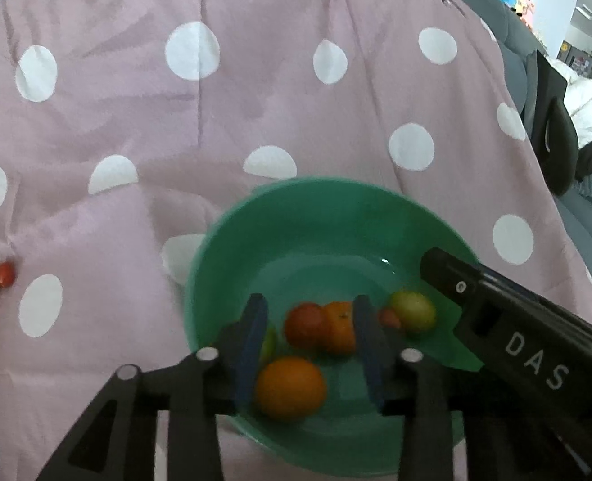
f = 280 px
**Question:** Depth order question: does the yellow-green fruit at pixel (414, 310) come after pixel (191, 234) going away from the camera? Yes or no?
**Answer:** no

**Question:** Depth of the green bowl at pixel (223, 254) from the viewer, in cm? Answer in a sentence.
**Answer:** The distance from the camera to the green bowl at pixel (223, 254) is 17.5 cm.

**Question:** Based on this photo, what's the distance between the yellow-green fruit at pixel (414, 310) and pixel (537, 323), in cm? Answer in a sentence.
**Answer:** The distance separating the yellow-green fruit at pixel (414, 310) and pixel (537, 323) is roughly 16.5 cm.

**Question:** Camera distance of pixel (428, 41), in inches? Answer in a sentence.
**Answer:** The distance between the lens and pixel (428, 41) is 12.0 in.

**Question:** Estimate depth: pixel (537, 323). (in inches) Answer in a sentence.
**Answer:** From the viewpoint of this photo, pixel (537, 323) is 1.6 in away.

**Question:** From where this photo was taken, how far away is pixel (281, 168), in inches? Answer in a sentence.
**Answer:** The z-distance from the camera to pixel (281, 168) is 13.5 in.

